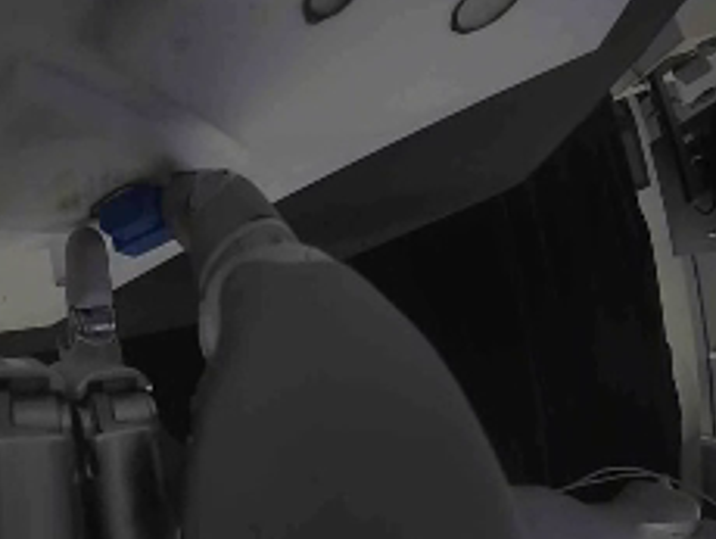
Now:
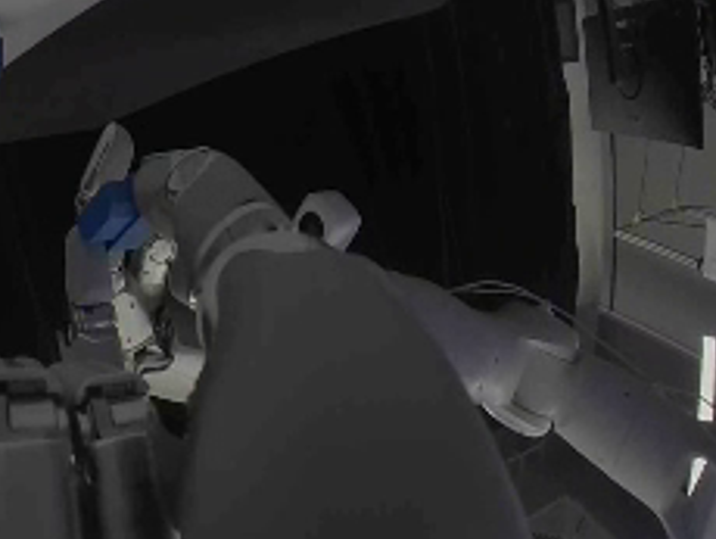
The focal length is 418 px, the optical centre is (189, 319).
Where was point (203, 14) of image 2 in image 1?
[302, 235]
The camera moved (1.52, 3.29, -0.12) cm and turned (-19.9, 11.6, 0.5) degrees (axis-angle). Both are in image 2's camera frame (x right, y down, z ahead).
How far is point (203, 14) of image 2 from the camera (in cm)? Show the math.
Match in image 1: (302, 235)
Lens distortion: too large to triangulate
Depth by eye: about 32.1 cm
